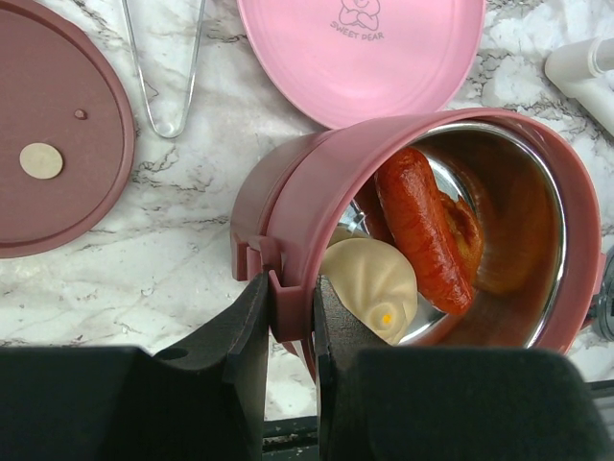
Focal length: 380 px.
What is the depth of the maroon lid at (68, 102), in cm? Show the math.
True size: about 12.6 cm
Opposite edges: (68, 21), (68, 242)
Apparent size = 242 - 21 = 221 px
Depth = focal length * true size / apparent size = 380 * 12.6 / 221 = 21.7 cm
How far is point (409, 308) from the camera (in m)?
0.18
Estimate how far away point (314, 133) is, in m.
0.28
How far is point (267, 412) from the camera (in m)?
0.32
